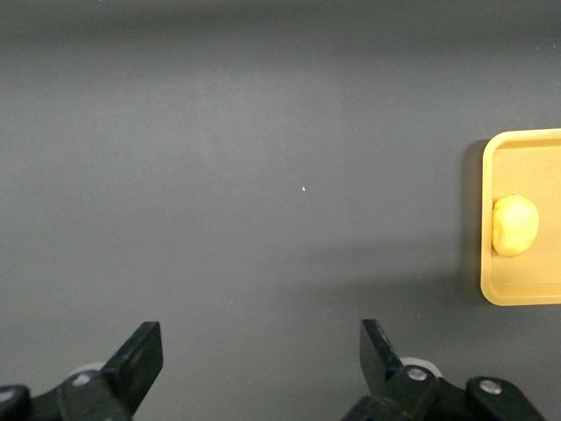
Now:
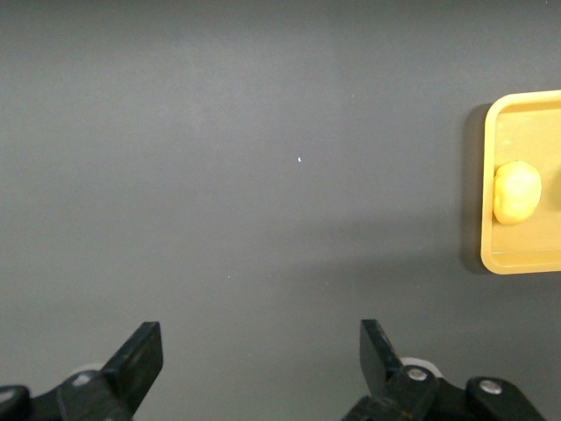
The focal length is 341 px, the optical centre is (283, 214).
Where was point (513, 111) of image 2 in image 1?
[509, 147]
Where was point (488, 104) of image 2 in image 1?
[485, 140]
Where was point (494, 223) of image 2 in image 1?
[493, 254]
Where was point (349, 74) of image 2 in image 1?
[352, 109]
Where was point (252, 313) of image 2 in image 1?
[254, 339]
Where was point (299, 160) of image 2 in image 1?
[303, 189]
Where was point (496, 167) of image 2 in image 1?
[494, 200]
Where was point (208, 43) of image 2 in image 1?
[219, 78]
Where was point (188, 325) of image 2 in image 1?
[190, 350]
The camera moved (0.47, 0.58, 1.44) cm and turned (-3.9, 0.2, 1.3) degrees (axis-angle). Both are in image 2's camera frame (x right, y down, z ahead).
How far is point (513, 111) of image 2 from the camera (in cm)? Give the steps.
Match in image 1: (509, 147)
Lens distortion: small
Without the rotation = (509, 147) rotated by (3.9, -0.2, -1.3) degrees = (509, 118)
Shift in y = 118 - 111 = 7 px, too small to triangulate
Depth by eye ~ 49.1 cm
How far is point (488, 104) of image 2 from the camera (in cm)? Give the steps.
Match in image 1: (485, 140)
Lens distortion: small
Without the rotation = (485, 140) rotated by (3.9, -0.2, -1.3) degrees = (485, 111)
Shift in y = 111 - 104 = 7 px, too small to triangulate
Depth by eye ~ 49.3 cm
